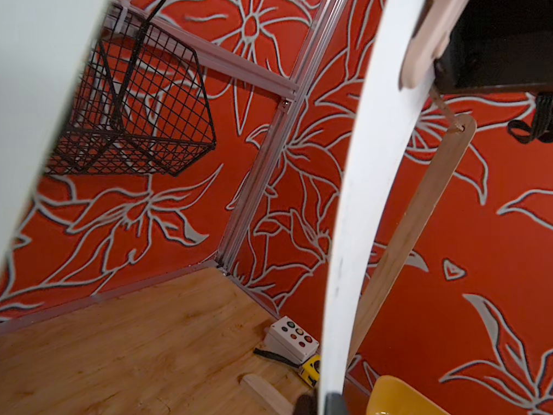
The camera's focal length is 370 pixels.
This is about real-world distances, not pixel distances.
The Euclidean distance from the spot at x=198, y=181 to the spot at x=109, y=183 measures 174 millimeters.
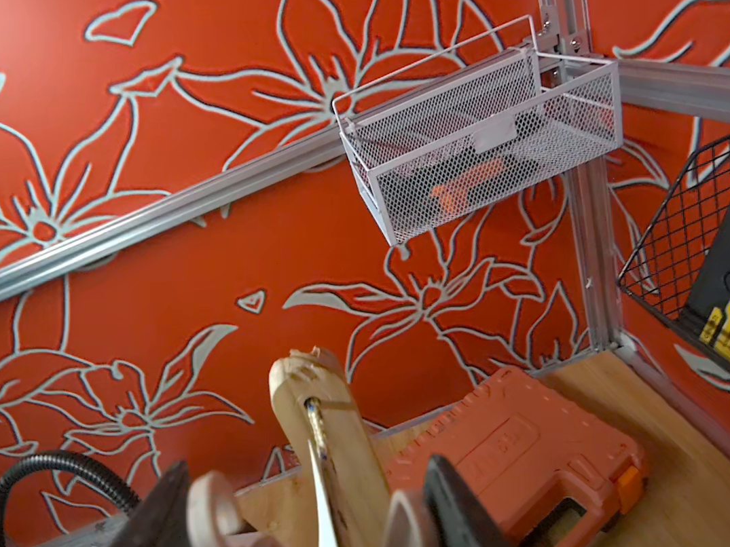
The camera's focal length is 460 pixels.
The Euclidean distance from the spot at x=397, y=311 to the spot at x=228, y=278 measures 255 millimeters.
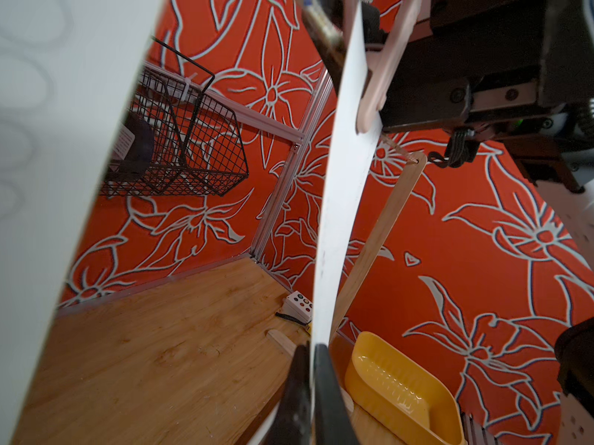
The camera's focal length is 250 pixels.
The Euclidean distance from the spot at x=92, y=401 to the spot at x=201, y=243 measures 359 millimeters.
